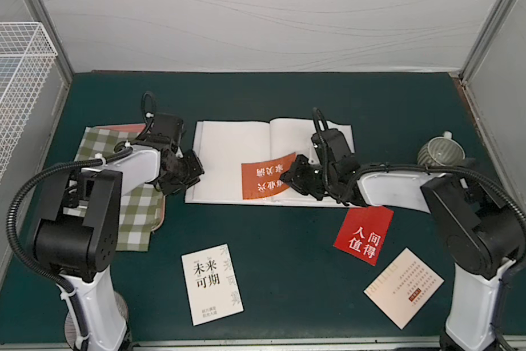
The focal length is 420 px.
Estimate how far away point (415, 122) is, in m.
1.143
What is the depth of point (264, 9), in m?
1.103
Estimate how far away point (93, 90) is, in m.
1.240
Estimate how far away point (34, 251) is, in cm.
51.3
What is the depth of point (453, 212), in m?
0.527
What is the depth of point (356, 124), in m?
1.129
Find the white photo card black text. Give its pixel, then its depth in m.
(213, 294), 0.844 m
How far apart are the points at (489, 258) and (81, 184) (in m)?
0.529
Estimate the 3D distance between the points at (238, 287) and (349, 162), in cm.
34.3
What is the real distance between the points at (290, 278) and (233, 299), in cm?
12.4
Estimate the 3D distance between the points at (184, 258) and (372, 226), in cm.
42.3
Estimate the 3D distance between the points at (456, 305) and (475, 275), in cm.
13.3
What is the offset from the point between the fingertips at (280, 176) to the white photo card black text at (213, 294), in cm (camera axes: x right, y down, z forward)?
-14.4, 21.6, -14.0
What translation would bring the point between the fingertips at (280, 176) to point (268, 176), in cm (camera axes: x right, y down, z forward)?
-2.7, 0.3, 2.2
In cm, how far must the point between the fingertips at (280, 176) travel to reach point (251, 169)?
7.8
